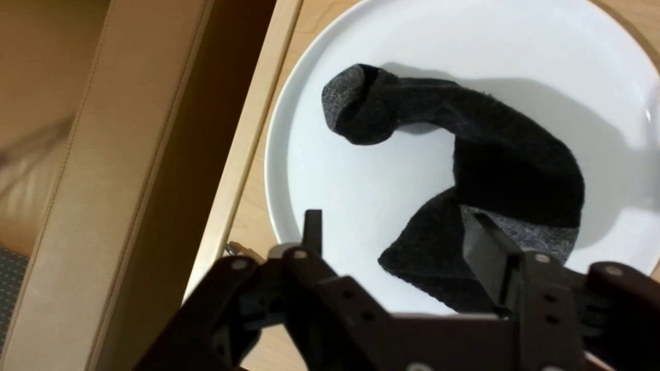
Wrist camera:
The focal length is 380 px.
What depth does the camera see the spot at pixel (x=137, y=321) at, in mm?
406
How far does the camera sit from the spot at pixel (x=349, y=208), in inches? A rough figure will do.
11
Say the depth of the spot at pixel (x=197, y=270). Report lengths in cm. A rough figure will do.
30
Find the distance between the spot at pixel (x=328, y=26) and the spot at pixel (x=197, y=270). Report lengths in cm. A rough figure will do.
21
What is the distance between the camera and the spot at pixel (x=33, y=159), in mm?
677
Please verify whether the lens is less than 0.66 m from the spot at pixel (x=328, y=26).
yes
